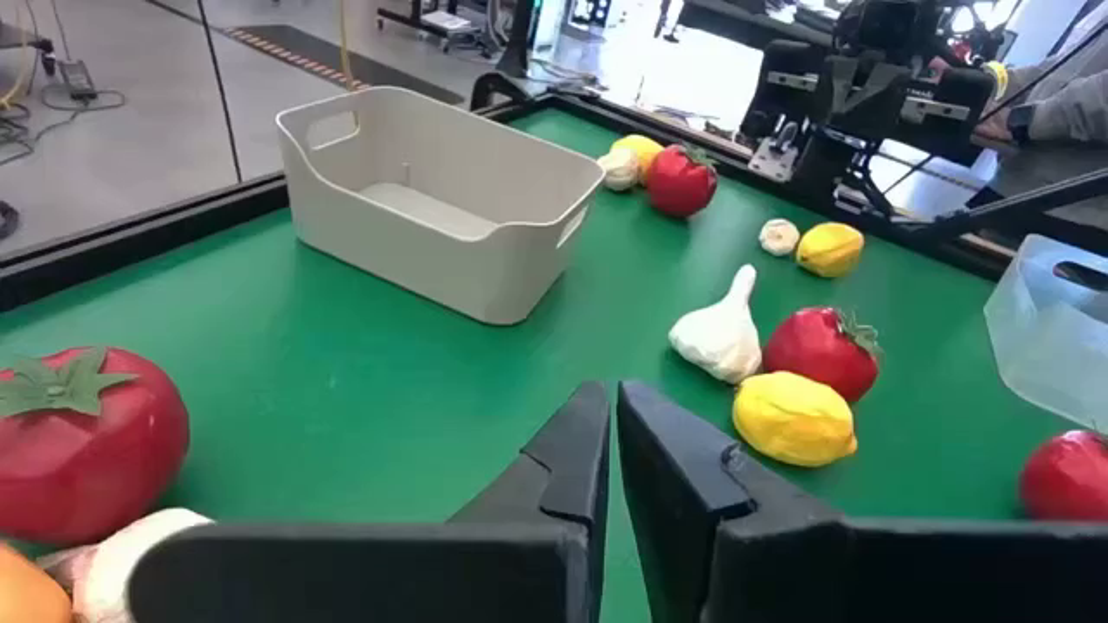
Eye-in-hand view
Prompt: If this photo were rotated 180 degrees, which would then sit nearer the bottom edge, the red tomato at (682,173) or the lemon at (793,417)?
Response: the red tomato

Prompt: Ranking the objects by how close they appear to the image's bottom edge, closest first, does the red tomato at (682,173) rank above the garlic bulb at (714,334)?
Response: no

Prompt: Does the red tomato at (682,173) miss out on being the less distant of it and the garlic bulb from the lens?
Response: yes

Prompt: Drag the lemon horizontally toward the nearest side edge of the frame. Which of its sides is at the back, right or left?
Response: left

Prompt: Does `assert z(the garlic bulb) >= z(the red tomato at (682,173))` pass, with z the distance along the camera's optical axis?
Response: no

